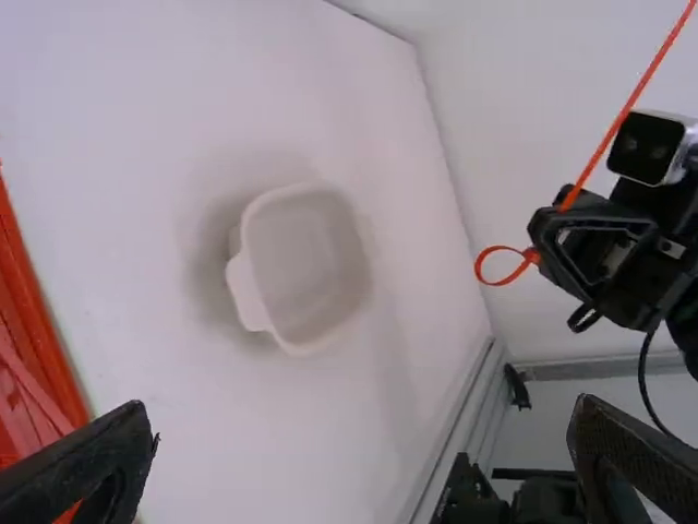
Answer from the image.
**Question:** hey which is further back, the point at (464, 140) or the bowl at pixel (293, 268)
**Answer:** The point at (464, 140)

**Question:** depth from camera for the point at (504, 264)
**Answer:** 97.8 cm

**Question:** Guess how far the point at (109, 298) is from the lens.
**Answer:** 27.2 cm

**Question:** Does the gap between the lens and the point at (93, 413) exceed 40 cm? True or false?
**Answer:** False

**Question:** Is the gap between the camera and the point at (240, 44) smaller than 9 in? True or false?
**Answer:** False

